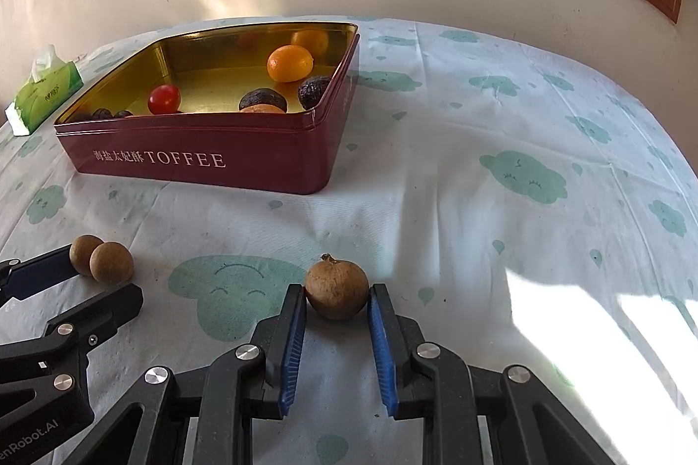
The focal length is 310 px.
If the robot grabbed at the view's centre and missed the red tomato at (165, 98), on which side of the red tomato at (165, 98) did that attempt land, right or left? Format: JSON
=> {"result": "right"}
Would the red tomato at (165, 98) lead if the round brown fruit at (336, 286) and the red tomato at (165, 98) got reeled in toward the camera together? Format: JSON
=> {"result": "no"}
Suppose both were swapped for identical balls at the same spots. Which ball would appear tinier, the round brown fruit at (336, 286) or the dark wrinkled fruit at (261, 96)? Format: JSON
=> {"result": "the dark wrinkled fruit"}
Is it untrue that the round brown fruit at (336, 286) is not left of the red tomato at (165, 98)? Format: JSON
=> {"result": "no"}
